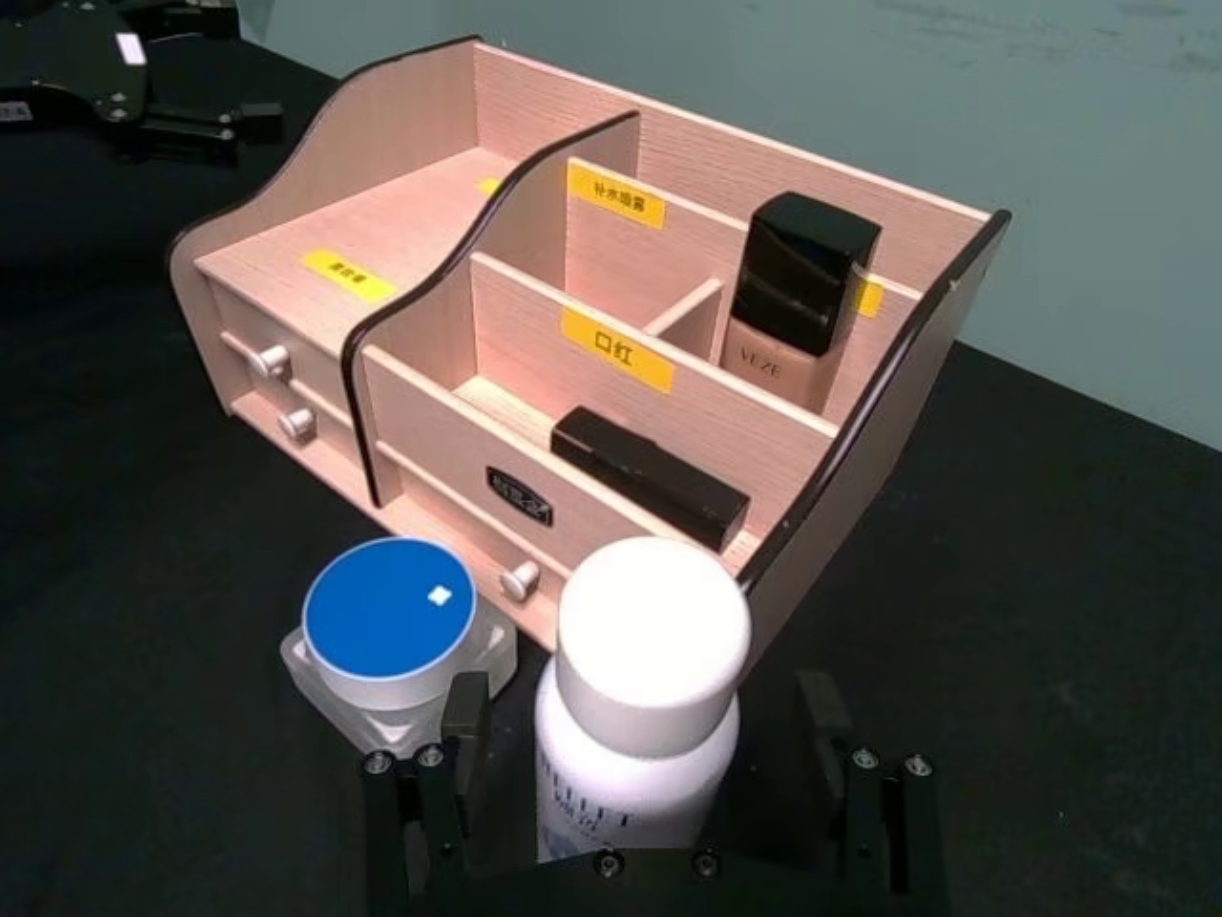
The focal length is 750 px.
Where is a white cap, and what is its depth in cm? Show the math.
Location: (655, 619)
Endpoints: (653, 537), (653, 755)
Span in the image = 755 - 537 = 218 px
Actual span ≈ 4.1 cm
Distance from the camera = focal length · actual span / span in the image = 750 · 4.1 / 218 = 14.1 cm
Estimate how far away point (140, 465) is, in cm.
34.3
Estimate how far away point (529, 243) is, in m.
0.320
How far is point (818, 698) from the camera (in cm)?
15.1
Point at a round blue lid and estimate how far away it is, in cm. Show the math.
Location: (392, 602)
Endpoints: (304, 608), (474, 608)
Span in the image = 474 - 304 = 170 px
Actual span ≈ 5.3 cm
Distance from the camera = focal length · actual span / span in the image = 750 · 5.3 / 170 = 23.4 cm
